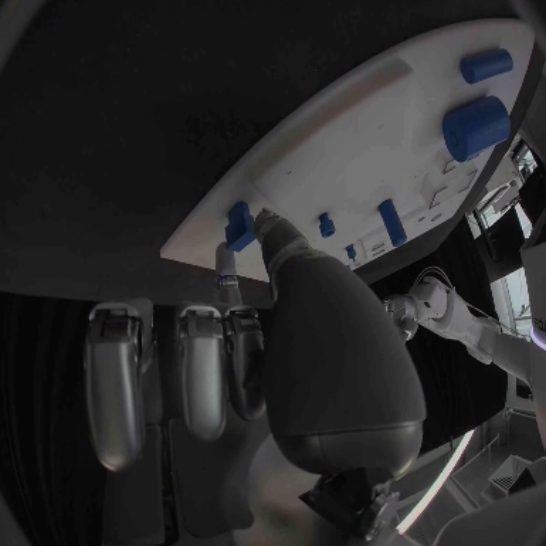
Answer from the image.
Input: Can you tell if the surface at (353, 118) is closer to the camera than the surface at (153, 187)? Return a boolean.
Output: True
Input: Estimate how far from the lens the surface at (243, 182) is. I need it in millimetres. Roughly is fine. Digits only.
Output: 128
Input: Taking depth into account, what's the distance between the surface at (118, 119) and the surface at (153, 187), in millimetres? Roughly is fine. Digits only.
Output: 47
Input: what depth is the surface at (118, 119) at
I need it in millimetres. Roughly is fine. Digits only.
Output: 67
Input: Can you tell me which is farther away, the surface at (131, 136) or the surface at (383, 152)?
Output: surface at (383, 152)
